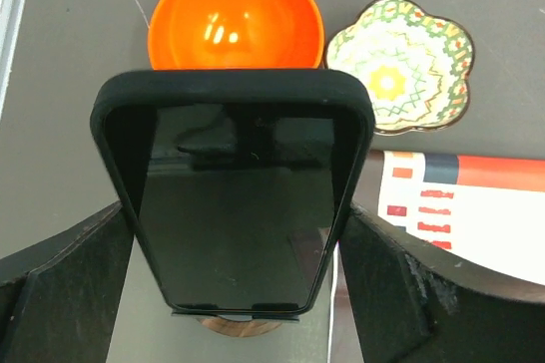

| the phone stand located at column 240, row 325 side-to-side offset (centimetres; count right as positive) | +0.6 |
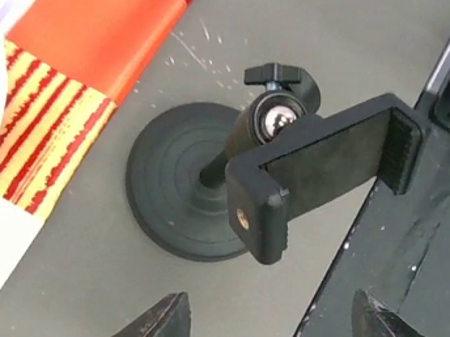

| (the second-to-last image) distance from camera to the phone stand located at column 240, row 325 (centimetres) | 26.4 |
